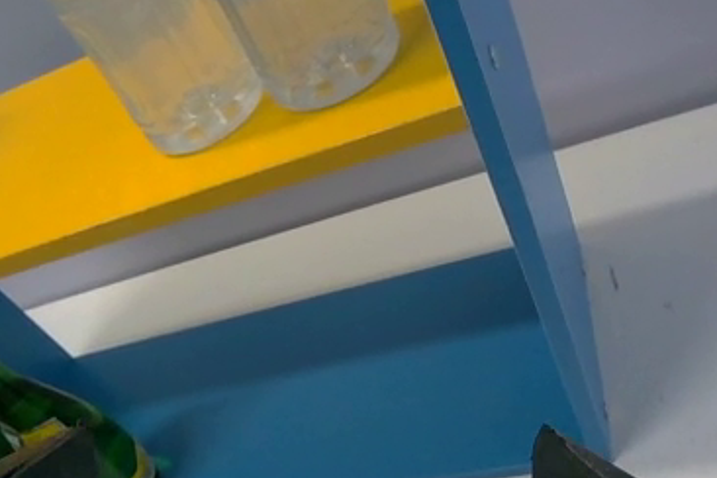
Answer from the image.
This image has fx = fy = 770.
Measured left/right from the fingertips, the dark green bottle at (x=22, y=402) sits 20.8 cm to the left.
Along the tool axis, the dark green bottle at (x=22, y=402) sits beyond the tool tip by 22.2 cm.
